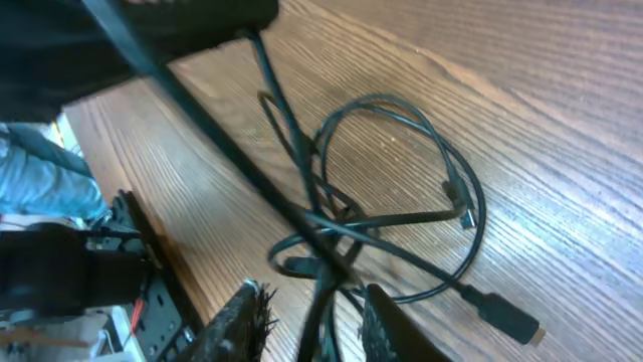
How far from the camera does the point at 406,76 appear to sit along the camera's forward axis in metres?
0.306

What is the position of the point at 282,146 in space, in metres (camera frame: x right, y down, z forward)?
(-0.040, -0.037, 0.364)

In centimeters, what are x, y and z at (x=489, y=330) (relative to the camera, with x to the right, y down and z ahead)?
(12.1, 10.6, 22.8)

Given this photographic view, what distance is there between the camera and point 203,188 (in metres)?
0.417

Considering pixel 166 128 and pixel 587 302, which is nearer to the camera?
pixel 587 302

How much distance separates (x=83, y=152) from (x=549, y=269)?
2.415 feet

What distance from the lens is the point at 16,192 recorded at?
3.297 feet

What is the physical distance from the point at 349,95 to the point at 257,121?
12.2 cm

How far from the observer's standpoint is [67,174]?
1136 mm

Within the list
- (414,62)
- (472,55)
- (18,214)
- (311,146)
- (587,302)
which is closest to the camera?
(587,302)

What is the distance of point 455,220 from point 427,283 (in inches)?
2.12

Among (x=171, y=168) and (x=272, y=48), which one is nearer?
(x=272, y=48)

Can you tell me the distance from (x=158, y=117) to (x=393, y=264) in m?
0.430

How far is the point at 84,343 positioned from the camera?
6.067 ft

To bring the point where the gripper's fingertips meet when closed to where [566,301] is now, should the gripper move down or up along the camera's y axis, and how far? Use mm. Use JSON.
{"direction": "down", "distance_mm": 45}

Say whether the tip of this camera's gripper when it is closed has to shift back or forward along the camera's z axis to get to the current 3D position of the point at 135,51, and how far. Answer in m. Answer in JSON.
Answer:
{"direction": "back", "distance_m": 0.024}

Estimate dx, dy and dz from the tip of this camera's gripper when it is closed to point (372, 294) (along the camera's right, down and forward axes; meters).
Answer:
(0.014, -0.005, -0.010)

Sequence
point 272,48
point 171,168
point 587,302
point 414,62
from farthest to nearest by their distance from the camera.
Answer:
point 171,168, point 272,48, point 414,62, point 587,302

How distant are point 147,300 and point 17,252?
14.1 centimetres

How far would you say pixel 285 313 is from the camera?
0.314m

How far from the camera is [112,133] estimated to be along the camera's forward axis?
57.8 centimetres

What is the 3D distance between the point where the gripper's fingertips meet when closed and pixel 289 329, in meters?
0.240

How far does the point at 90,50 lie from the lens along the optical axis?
7.5cm

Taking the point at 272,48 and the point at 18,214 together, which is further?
the point at 18,214

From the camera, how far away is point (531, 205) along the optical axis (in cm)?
23.2

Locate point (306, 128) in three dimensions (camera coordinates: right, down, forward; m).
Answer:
(-0.013, -0.055, 0.352)

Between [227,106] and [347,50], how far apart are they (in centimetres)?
17.6
